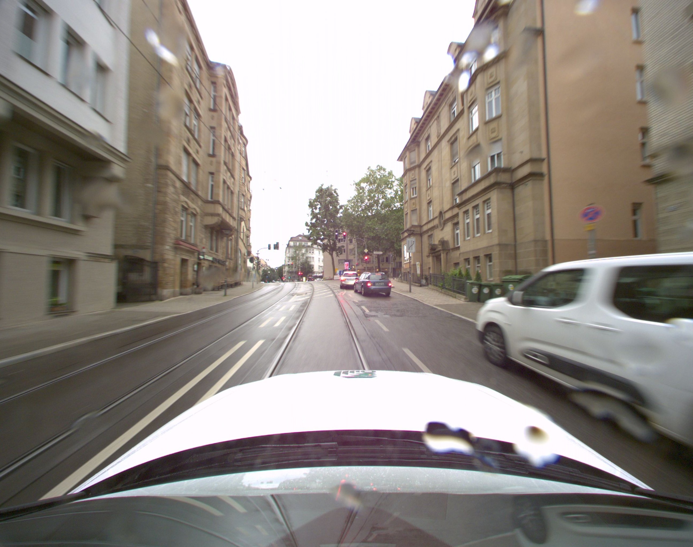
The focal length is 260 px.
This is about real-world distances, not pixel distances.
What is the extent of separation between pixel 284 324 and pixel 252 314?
2.61m

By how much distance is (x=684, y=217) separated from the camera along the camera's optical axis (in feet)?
24.5

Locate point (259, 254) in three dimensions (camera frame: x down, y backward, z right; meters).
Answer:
(-2.56, -38.07, -13.49)

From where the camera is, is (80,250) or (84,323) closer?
(84,323)

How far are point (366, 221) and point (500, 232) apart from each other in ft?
139

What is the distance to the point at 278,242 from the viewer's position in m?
43.6

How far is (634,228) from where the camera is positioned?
13799 millimetres

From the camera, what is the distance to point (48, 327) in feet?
22.2

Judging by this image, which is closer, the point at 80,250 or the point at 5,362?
the point at 5,362

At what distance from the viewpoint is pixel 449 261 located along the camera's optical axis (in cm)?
2141

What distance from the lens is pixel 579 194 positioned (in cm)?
1313

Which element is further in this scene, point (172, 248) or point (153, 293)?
point (172, 248)

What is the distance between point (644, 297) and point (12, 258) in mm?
12618

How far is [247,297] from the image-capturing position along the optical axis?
1596 centimetres

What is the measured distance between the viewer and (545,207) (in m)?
12.9

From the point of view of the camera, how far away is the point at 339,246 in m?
64.5

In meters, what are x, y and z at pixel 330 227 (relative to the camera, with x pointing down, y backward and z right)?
(-10.59, -62.95, -4.96)

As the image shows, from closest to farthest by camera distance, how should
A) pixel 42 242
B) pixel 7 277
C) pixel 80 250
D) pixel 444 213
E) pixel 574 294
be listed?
pixel 574 294 → pixel 7 277 → pixel 42 242 → pixel 80 250 → pixel 444 213

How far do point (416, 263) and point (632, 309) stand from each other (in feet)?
80.6

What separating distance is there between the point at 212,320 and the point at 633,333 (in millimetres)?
9259

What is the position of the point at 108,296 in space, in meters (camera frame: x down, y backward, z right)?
(0.93, -9.91, -9.28)

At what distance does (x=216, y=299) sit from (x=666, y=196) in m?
18.7

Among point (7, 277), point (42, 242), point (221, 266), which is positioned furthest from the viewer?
point (221, 266)
